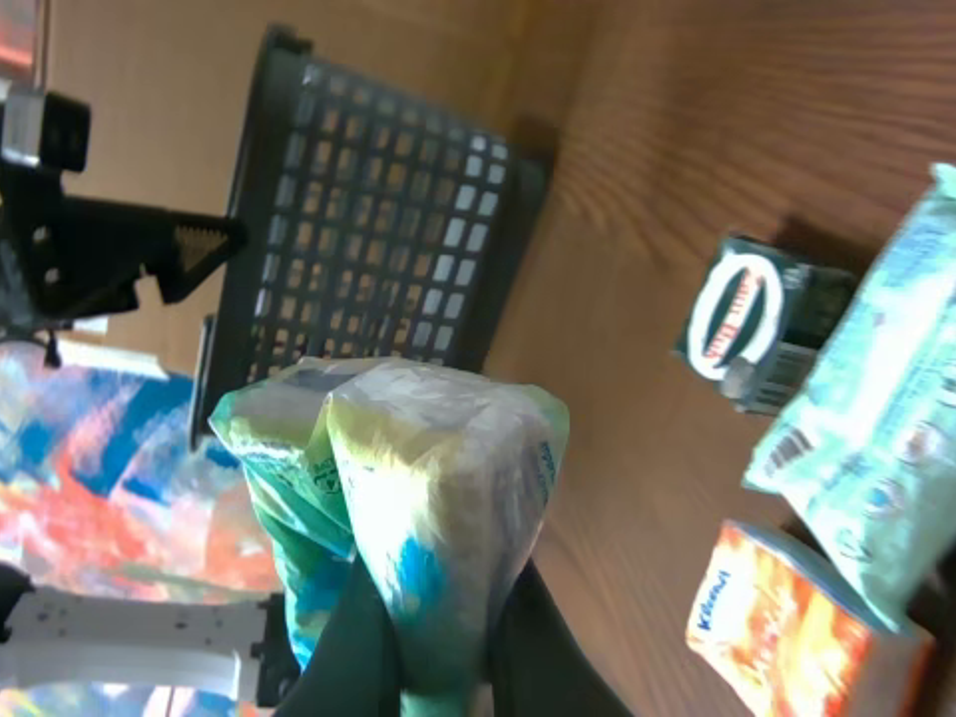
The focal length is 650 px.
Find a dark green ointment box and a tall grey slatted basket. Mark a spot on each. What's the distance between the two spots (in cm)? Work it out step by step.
Dark green ointment box: pixel (773, 299), depth ≈ 25.7 cm
Tall grey slatted basket: pixel (383, 202), depth ≈ 59.4 cm
Offset across the image ≈ 21.1 cm
Depth offset = 59.4 - 25.7 = 33.7 cm
Total distance = √(offset across the image² + depth offset²) = √(21.1² + 33.7²) = 39.8 cm
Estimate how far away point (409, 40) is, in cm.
85.0
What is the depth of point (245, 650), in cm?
51.8
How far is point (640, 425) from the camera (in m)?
0.373
